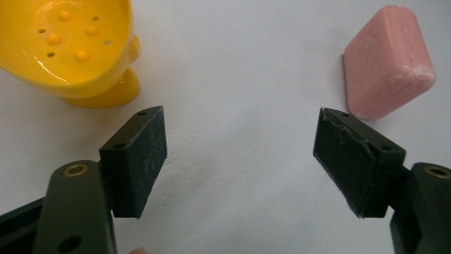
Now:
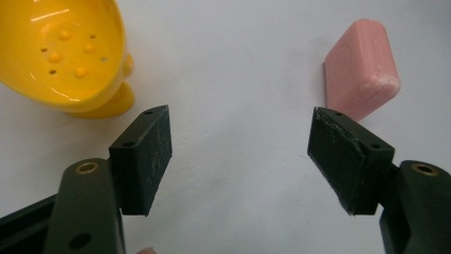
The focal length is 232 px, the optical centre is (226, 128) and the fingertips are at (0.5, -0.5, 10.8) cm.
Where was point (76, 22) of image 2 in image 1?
[78, 3]
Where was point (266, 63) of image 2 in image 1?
[281, 54]
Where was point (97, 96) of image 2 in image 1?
[99, 80]
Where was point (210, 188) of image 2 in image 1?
[222, 186]
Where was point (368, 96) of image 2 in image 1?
[399, 88]
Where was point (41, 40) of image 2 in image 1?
[38, 20]
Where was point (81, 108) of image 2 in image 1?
[81, 93]
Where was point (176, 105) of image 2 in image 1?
[185, 96]
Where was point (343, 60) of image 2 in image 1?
[368, 50]
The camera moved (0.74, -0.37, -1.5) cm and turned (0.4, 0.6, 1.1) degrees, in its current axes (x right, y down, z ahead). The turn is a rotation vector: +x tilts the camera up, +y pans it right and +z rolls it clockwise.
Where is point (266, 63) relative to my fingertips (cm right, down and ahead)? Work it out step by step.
Same point in image 1: (281, 54)
Lens distortion: small
With the camera's turn undone = (281, 54) rotated by (-0.4, -0.6, -1.1) degrees = (277, 55)
Parallax in x = 277 − 266 = 11 px
Pixels from centre = 277 − 226 = 51 px
Depth = (focal length × move right − pixels from centre × move ahead) / parallax = (232 × 0.74 − 51 × (-1.5)) / 11 = (171.68 − (-76.5)) / 11 = 248.18 / 11 = 22.6 cm
Right of the camera = (x − centre x) × depth / focal length = (266 − 226) × 22.6 / 232 = 3.9 cm
Down from the camera = (y − centre y) × depth / focal length = (63 − 128) × 22.6 / 232 = -6.3 cm
Offset = (right, down, depth) − fingertips = (3.9, -6.3, 22.6) − (0.5, -0.5, 10.8) = (3.4, -5.8, 11.8) cm
Is that point where the fingertips would close? no
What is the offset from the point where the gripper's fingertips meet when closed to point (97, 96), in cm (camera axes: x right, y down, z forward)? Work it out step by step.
Same point in image 1: (99, 80)
Lens distortion: small
With the camera's turn undone = (99, 80) rotated by (-0.4, -0.6, -1.1) degrees = (95, 84)
Parallax in y = 84 − 96 = -12 px
Pixels from centre = 84 − 128 = -44 px
Depth = (focal length × move down − pixels from centre × move ahead) / parallax = (232 × (-0.37) − (-44) × (-1.5)) / (-12) = (-85.84 − 66) / (-12) = -151.84 / (-12) = 12.7 cm
Right of the camera = (x − centre x) × depth / focal length = (97 − 226) × 12.7 / 232 = -7.1 cm
Down from the camera = (y − centre y) × depth / focal length = (96 − 128) × 12.7 / 232 = -1.8 cm
Offset = (right, down, depth) − fingertips = (-7.1, -1.8, 12.7) − (0.5, -0.5, 10.8) = (-7.6, -1.3, 1.9) cm
Is that point where the fingertips would close? no
